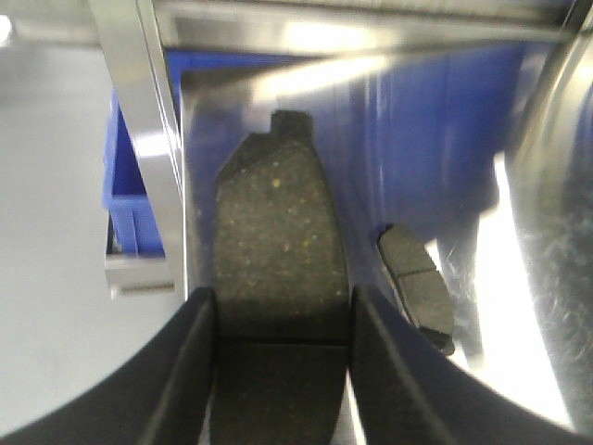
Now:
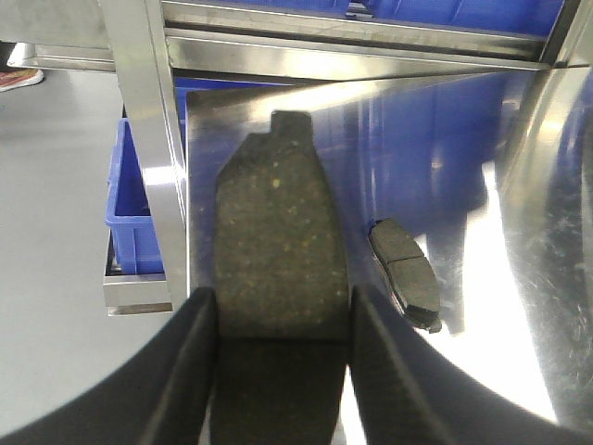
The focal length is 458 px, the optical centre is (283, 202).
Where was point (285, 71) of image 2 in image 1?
[287, 45]
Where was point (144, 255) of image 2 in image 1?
[143, 234]
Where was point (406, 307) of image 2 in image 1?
[418, 327]
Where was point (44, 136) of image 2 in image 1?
[37, 97]
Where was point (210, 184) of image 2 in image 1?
[207, 182]
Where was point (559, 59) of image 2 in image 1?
[584, 26]
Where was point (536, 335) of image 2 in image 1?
[554, 356]
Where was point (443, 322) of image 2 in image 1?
[456, 343]
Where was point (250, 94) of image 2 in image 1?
[249, 73]
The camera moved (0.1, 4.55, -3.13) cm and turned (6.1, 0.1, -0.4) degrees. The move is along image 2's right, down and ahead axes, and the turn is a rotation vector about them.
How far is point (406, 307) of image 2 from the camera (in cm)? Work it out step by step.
In image 1: (418, 327)
Lens distortion: small
Without the rotation = (418, 327) rotated by (-6.1, -0.1, 0.4) degrees = (421, 382)
Parallax in y = 382 − 307 = 75 px
Pixels from centre = 382 − 202 = 180 px
Depth = (focal length × move down − pixels from centre × move ahead) / parallax = (458 × 4.55 − 180 × (-3.13)) / 75 = (2083.9 − (-563.4)) / 75 = 2647.3 / 75 = 35.3 cm
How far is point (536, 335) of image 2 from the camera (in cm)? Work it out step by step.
In image 1: (554, 356)
Lens distortion: small
Without the rotation = (554, 356) rotated by (-6.1, -0.1, 0.4) degrees = (563, 414)
Parallax in y = 414 − 335 = 79 px
Pixels from centre = 414 − 202 = 212 px
Depth = (focal length × move down − pixels from centre × move ahead) / parallax = (458 × 4.55 − 212 × (-3.13)) / 79 = (2083.9 − (-663.56)) / 79 = 2747.46 / 79 = 34.8 cm
